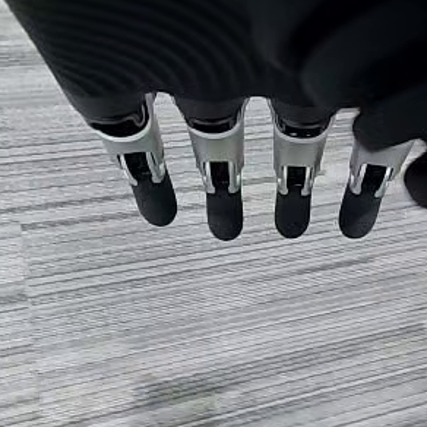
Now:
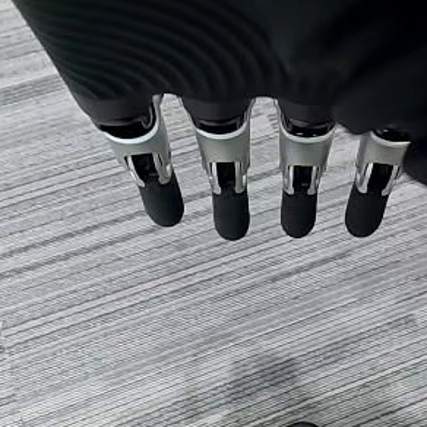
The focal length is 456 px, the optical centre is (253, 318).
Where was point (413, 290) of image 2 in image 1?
[425, 301]
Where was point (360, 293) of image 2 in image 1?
[378, 297]
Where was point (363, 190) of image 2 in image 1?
on the gripper
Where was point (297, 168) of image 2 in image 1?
on the gripper
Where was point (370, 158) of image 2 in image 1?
on the gripper
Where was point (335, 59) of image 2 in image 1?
on the gripper
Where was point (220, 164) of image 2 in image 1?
on the gripper
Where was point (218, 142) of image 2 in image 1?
on the gripper
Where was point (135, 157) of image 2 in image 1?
on the gripper
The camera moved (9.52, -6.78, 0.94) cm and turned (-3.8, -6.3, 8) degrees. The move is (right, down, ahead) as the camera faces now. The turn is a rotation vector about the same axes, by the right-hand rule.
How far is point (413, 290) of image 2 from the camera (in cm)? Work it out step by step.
Match in image 1: (425, 301)
Lens distortion: small
Without the rotation = (425, 301) rotated by (3.8, 6.3, -8) degrees = (480, 240)
Shift in x = 480 - 413 = 67 px
Pixels from centre = 480 - 253 = 227 px
Depth = (focal length * move right - pixels from centre * move ahead) / shift = (456 * 9.52 - 227 * 0.94) / 67 = (4341.12 - 213.38) / 67 = 4127.74 / 67 = 61.6 cm
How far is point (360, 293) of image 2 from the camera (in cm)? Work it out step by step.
Match in image 1: (378, 297)
Lens distortion: small
Without the rotation = (378, 297) rotated by (3.8, 6.3, -8) degrees = (428, 244)
Shift in x = 428 - 360 = 68 px
Pixels from centre = 428 - 253 = 175 px
Depth = (focal length * move right - pixels from centre * move ahead) / shift = (456 * 9.52 - 175 * 0.94) / 68 = (4341.12 - 164.5) / 68 = 4176.62 / 68 = 61.4 cm
